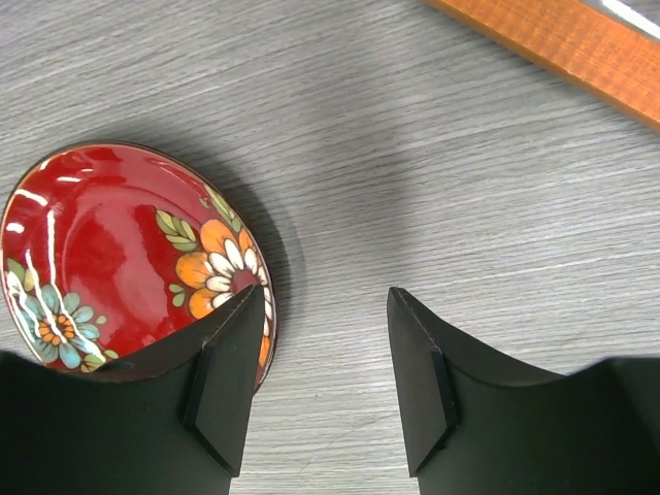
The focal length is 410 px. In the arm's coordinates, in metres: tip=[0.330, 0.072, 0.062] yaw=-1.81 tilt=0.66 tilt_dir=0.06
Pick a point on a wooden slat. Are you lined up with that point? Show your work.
Wooden slat: pixel (564, 36)
Going straight down, the gripper lands at: (347, 261)
Error right in the picture ≈ 0.076 m
Error up in the picture ≈ 0.090 m
Picture right, in the arm's axes = (cos(yaw), sin(yaw)) = (cos(-1.81), sin(-1.81)) = (-0.237, -0.972)
Picture up, in the arm's axes = (-sin(yaw), cos(yaw)) = (0.972, -0.237)
Move = error right × picture right + error up × picture up = 0.076 × (-0.237, -0.972) + 0.090 × (0.972, -0.237) = (0.069, -0.095) m
Target = tip + move = (0.330, 0.072) + (0.069, -0.095) = (0.399, -0.023) m
Distance to move = √(0.069² + (-0.095)²) = 0.117 m
Lined up (within 0.02 m)? 0.117 ≥ 0.02, so no
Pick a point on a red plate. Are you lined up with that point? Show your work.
Red plate: pixel (125, 248)
Going straight down, the gripper lands at: (347, 261)
Error right in the picture ≈ -0.115 m
Error up in the picture ≈ 0.002 m
Picture right, in the arm's axes = (cos(yaw), sin(yaw)) = (cos(-1.81), sin(-1.81)) = (-0.237, -0.972)
Picture up, in the arm's axes = (-sin(yaw), cos(yaw)) = (0.972, -0.237)
Move = error right × picture right + error up × picture up = -0.115 × (-0.237, -0.972) + 0.002 × (0.972, -0.237) = (0.029, 0.111) m
Target = tip + move = (0.330, 0.072) + (0.029, 0.111) = (0.359, 0.183) m
Distance to move = √(0.029² + 0.111²) = 0.115 m
Lined up (within 0.02 m)? 0.115 ≥ 0.02, so no
